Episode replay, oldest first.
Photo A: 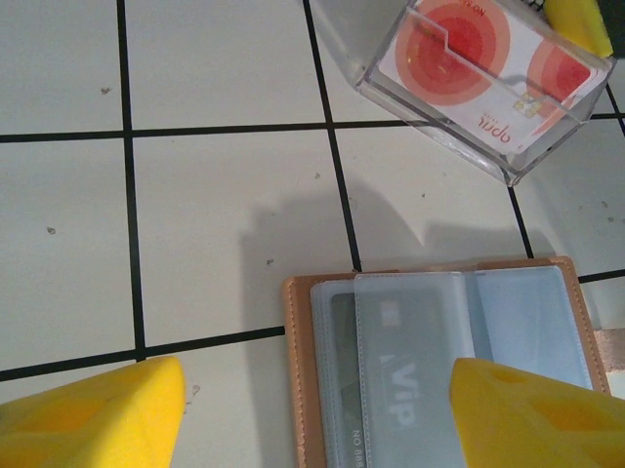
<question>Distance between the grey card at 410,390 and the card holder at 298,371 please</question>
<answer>Approx. 1.9 in</answer>
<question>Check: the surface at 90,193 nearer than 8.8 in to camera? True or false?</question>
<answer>True</answer>
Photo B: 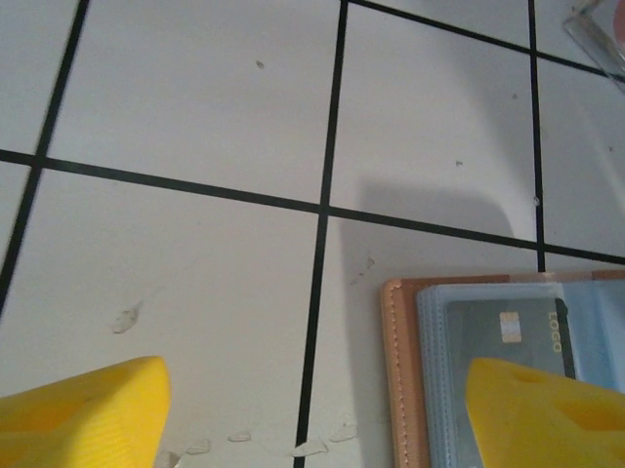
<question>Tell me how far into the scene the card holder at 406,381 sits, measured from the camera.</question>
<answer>Approx. 5.5 in</answer>
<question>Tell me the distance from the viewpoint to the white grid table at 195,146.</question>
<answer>Approx. 5.6 in</answer>
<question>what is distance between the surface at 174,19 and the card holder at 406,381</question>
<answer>Approx. 6.5 in</answer>
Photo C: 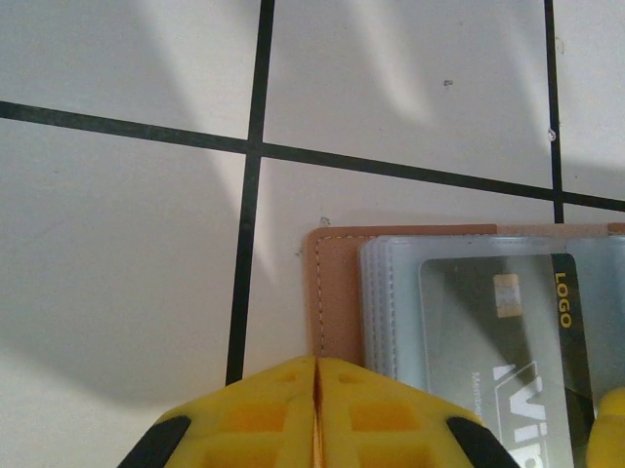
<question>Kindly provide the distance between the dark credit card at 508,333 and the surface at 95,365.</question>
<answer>Approx. 4.0 in</answer>
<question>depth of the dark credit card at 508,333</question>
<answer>Approx. 4.0 in</answer>
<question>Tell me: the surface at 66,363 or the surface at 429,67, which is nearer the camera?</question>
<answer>The surface at 66,363</answer>
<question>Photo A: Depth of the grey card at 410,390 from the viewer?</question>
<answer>Approx. 6.5 in</answer>
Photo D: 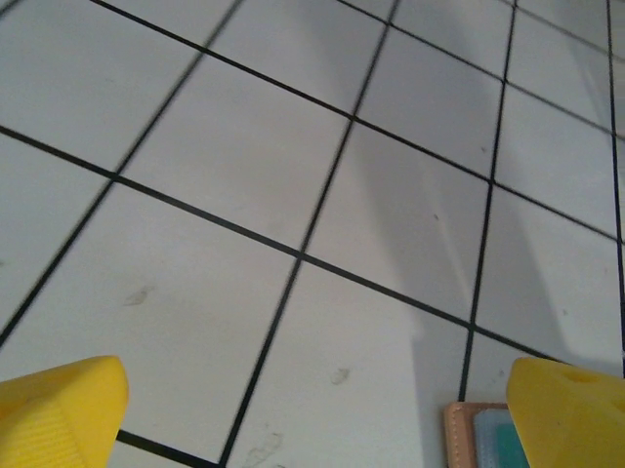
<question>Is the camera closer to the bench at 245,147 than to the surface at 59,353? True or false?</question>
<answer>False</answer>
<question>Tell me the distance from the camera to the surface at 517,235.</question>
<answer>Approx. 9.4 in</answer>
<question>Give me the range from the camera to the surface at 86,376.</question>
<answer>Approx. 3.1 in</answer>
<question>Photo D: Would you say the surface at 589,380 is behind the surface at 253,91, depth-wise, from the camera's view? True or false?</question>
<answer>False</answer>
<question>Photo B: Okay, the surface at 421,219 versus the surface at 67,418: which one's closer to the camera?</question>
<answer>The surface at 67,418</answer>
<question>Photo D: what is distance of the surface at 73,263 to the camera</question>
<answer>Approx. 6.7 in</answer>
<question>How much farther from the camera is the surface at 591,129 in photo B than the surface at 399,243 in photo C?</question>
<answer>3.7 in</answer>
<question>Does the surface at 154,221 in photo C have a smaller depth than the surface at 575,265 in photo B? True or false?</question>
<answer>True</answer>
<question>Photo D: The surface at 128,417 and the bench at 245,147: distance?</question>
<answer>Approx. 5.5 in</answer>
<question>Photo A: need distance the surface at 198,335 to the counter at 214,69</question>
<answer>Approx. 5.2 in</answer>
